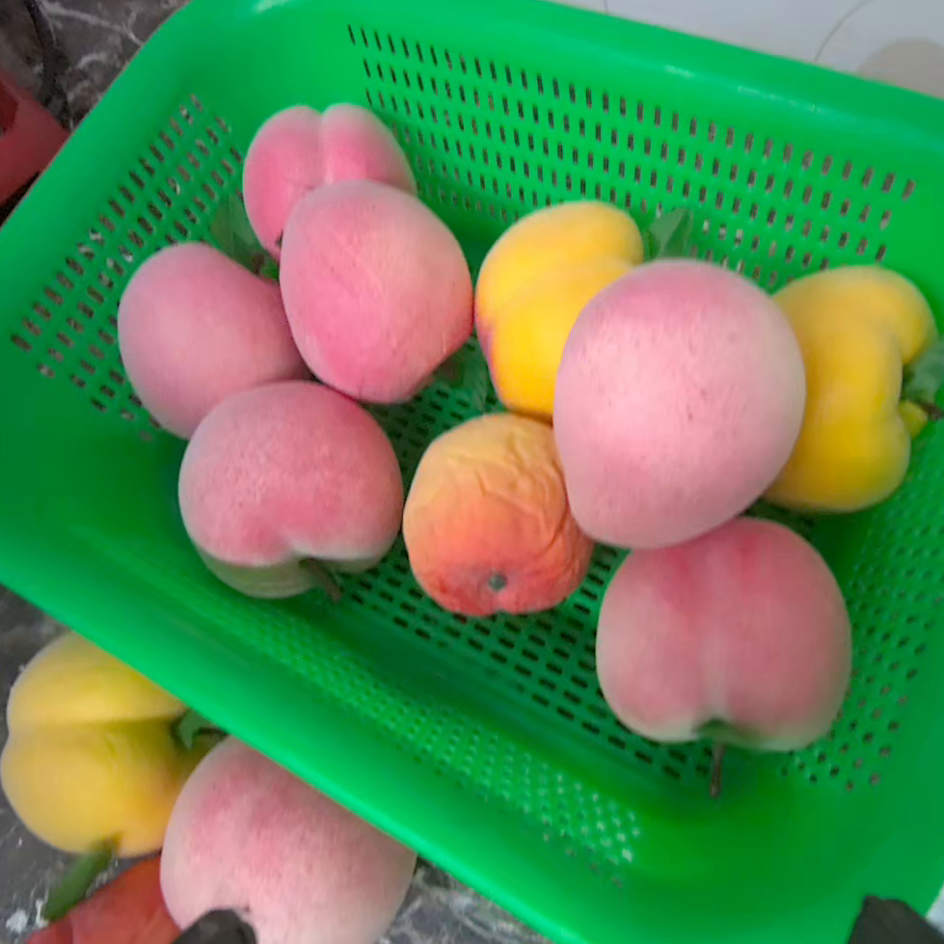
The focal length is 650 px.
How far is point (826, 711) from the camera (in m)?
0.19
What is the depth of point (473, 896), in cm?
25.6
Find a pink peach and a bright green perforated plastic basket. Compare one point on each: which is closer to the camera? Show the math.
Pink peach: at (271, 854), depth ~ 19.4 cm
Bright green perforated plastic basket: at (714, 930), depth ~ 15.8 cm
Compare the depths: 15.8 < 19.4
Answer: bright green perforated plastic basket
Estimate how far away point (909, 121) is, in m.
0.21
